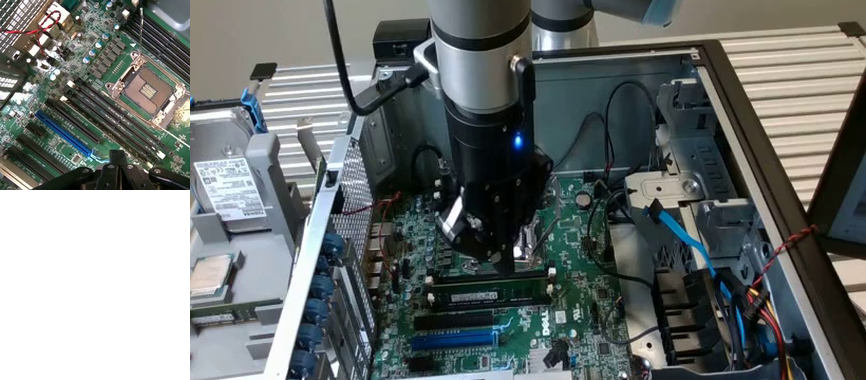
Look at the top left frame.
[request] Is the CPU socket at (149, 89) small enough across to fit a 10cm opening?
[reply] yes
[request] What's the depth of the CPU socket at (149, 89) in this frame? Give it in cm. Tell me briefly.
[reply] Roughly 21.7cm.
